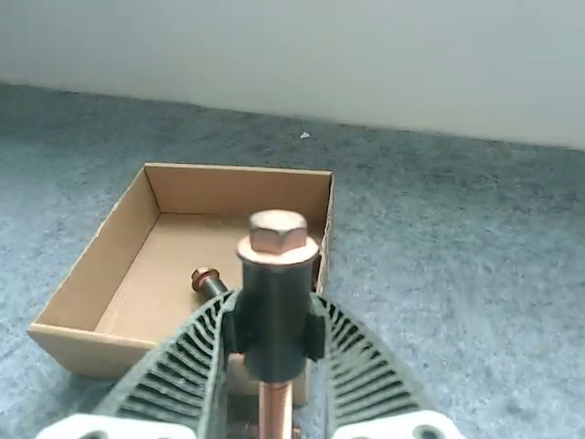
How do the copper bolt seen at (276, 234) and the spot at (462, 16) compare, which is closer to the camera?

The copper bolt seen at (276, 234), by the look of it.

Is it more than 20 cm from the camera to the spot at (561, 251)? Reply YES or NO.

YES

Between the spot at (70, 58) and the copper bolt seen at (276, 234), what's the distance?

Roughly 53 cm in a straight line.

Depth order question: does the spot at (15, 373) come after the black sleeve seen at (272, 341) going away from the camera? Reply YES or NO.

YES

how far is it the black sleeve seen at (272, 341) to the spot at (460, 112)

Looks like 35 cm.

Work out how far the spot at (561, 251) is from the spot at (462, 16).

Straight line: 20 cm.

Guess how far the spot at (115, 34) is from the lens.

Somewhere near 46 cm.

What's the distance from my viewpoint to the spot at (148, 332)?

The spot at (148, 332) sits about 27 cm away.

